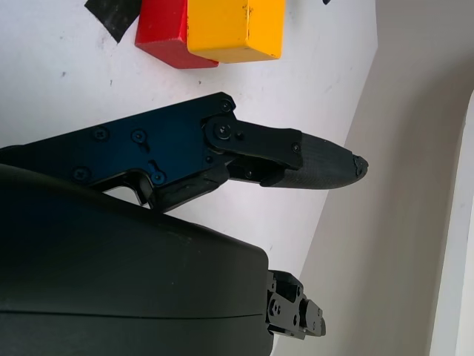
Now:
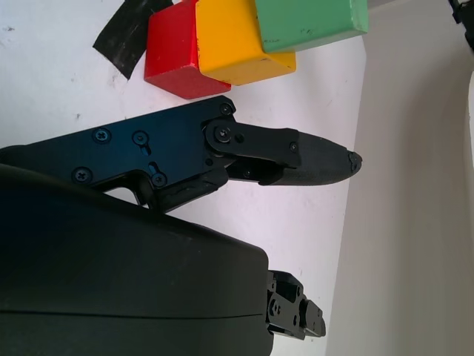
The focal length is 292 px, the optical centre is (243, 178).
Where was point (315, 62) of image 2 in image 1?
[320, 46]
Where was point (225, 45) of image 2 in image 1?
[213, 27]
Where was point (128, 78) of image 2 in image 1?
[118, 42]
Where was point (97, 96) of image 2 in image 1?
[85, 57]
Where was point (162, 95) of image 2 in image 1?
[152, 63]
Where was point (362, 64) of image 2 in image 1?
[371, 54]
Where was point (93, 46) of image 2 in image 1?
[85, 5]
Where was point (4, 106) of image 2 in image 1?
out of view
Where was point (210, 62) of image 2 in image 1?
[198, 43]
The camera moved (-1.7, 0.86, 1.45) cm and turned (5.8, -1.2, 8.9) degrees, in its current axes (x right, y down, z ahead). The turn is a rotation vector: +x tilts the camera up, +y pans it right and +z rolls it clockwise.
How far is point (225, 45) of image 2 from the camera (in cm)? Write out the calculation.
Same point in image 1: (213, 27)
Lens distortion: small
Without the rotation = (213, 27) rotated by (-5.8, 1.2, -8.9) degrees = (201, 69)
Parallax in x = 201 - 225 = -24 px
Pixels from centre = 201 - 243 = -42 px
Depth = (focal length * move right - pixels from centre * move ahead) / parallax = (292 * (-1.7) - (-42) * 1.45) / (-24) = (-496.4 - (-60.9)) / (-24) = -435.5 / (-24) = 18.1 cm
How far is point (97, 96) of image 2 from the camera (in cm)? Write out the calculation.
Same point in image 1: (85, 57)
Lens distortion: small
Without the rotation = (85, 57) rotated by (-5.8, 1.2, -8.9) degrees = (84, 115)
Parallax in y = 115 - 96 = 19 px
Pixels from centre = 115 - 178 = -63 px
Depth = (focal length * move down - pixels from centre * move ahead) / parallax = (292 * 0.86 - (-63) * 1.45) / 19 = (251.12 - (-91.35)) / 19 = 342.47 / 19 = 18.0 cm
